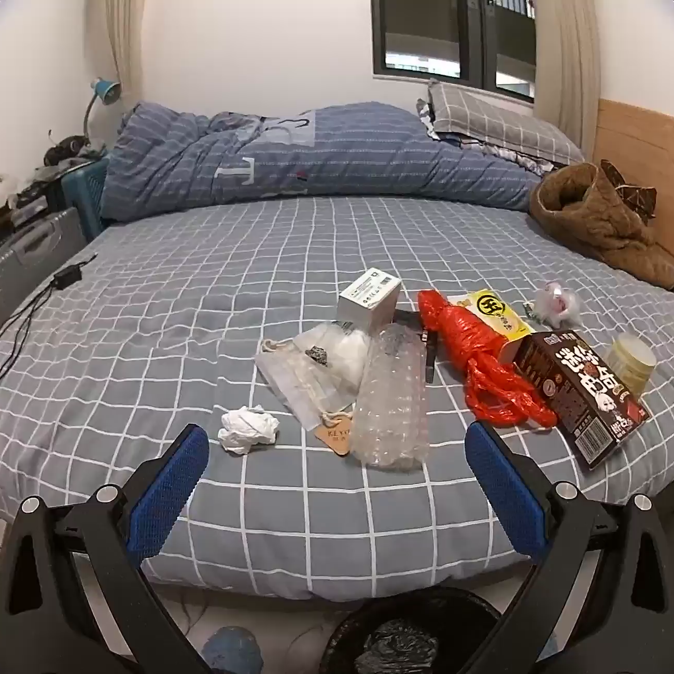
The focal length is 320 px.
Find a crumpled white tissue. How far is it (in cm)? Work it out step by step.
Position in the image: (249, 429)
Edge pixels: (239, 408), (254, 446)
Size in the image = √((254 - 239)² + (446 - 408)²) = 41 px
True size ≈ 3.3 cm
Depth = focal length × true size / size in the image = 320 × 3.3 / 41 = 25.8 cm
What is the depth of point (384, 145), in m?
0.820
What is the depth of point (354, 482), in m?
0.235
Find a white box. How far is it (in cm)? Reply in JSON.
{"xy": [369, 301], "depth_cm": 32.4}
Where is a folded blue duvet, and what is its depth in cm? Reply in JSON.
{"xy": [286, 156], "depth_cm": 82.1}
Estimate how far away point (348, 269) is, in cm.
52.5
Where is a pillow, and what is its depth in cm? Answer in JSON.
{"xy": [494, 122], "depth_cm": 81.9}
